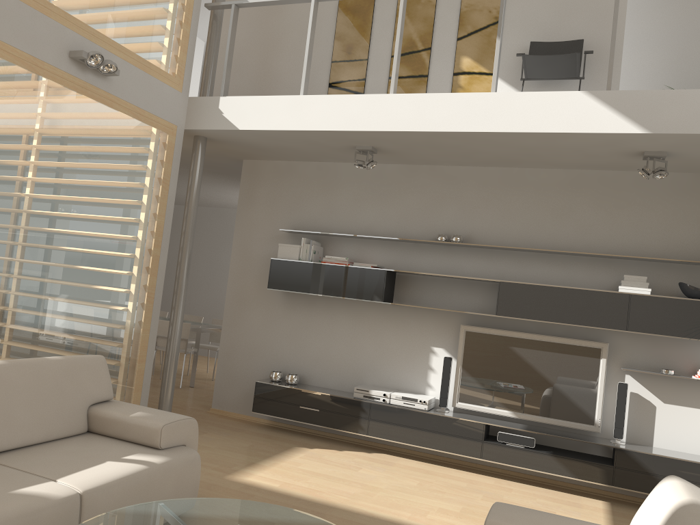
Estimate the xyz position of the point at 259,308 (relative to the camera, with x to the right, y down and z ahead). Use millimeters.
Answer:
(-938, 478, 6275)

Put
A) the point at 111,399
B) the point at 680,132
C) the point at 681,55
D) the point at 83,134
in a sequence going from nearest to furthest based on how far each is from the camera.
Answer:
the point at 111,399
the point at 680,132
the point at 83,134
the point at 681,55

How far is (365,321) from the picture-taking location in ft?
19.2

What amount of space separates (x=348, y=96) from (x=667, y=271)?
2970mm

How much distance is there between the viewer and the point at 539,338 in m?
5.17

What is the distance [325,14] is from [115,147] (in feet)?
9.19

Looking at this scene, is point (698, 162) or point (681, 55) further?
point (681, 55)

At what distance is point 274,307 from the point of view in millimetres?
6216

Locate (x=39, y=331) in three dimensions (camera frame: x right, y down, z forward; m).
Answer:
(-2.16, 0.48, 4.22)

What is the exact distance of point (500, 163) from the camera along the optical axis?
5.38m

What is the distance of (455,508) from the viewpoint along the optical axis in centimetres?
421

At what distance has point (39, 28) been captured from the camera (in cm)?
400

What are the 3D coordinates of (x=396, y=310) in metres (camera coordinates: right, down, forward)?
(0.44, 0.46, 5.75)

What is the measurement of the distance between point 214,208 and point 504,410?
7.37 meters

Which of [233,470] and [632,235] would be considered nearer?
[233,470]

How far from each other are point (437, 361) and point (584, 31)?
3228 mm

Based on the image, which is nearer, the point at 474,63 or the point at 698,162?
the point at 698,162

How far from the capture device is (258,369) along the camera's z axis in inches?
245

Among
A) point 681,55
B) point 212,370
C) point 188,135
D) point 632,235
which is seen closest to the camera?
point 632,235

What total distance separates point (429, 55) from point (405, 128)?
1526 mm

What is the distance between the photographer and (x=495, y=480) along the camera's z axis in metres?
5.03

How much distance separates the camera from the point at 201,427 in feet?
18.6

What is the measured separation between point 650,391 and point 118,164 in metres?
4.63
